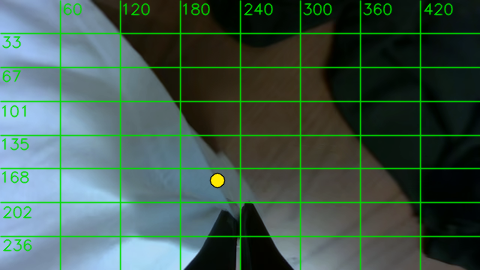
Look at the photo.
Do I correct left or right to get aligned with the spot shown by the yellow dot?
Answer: For the spot shown by the yellow dot, it's left.
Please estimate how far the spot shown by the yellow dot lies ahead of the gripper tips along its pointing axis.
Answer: That'd be 4.2 in.
